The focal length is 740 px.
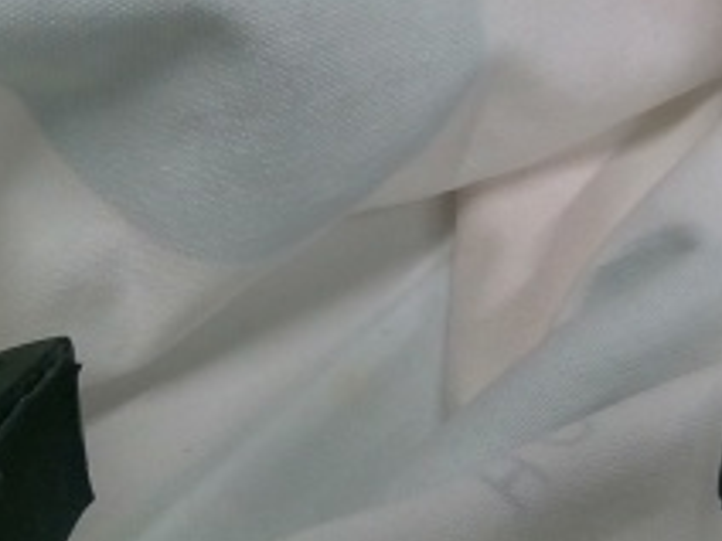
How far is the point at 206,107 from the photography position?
137 mm

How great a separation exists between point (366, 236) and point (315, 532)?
81 millimetres

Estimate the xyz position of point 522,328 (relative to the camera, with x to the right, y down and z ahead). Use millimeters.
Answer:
(35, 13, 163)

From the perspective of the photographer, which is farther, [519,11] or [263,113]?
[519,11]

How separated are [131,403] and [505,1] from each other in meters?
0.12

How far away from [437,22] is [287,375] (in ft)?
0.26

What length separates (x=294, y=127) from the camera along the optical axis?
14.1 cm

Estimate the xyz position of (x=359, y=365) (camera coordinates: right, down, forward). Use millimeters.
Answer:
(-1, 22, 167)

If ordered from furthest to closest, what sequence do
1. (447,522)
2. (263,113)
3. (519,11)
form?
(519,11), (263,113), (447,522)

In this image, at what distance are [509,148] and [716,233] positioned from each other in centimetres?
4.8

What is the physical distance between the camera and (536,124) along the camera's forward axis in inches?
6.73

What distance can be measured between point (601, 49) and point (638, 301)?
64 mm

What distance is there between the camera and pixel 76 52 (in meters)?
0.13

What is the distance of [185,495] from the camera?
0.498 ft

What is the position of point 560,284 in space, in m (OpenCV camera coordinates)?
(0.044, 0.003, 0.166)

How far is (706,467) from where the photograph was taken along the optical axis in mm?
110

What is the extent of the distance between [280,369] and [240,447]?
0.065 ft

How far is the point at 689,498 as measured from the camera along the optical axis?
108 mm

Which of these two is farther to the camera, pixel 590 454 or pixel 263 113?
pixel 263 113

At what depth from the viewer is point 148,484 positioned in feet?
0.50

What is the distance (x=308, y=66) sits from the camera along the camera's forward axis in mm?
139

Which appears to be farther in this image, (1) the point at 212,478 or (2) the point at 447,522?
(1) the point at 212,478

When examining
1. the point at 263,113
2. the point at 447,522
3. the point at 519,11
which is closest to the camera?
the point at 447,522
